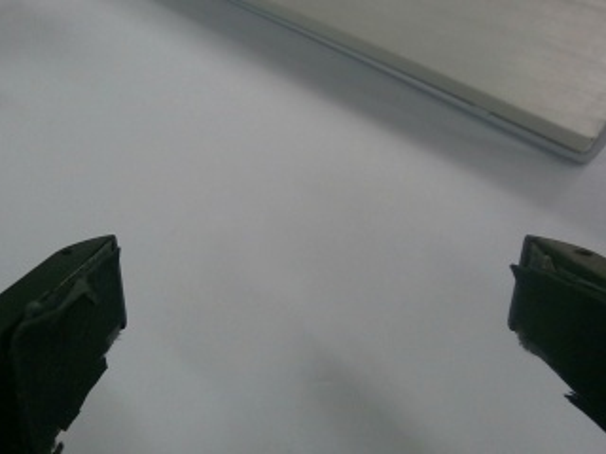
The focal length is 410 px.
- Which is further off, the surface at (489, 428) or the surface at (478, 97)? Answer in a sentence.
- The surface at (478, 97) sits farther back.
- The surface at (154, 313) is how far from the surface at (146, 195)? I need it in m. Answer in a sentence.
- The distance is about 0.068 metres.
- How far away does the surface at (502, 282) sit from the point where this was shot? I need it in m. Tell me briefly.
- Roughly 0.177 metres from the viewpoint.
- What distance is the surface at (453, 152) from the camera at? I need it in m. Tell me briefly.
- 0.224 metres.
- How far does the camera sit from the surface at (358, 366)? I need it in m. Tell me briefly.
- Roughly 0.157 metres from the viewpoint.
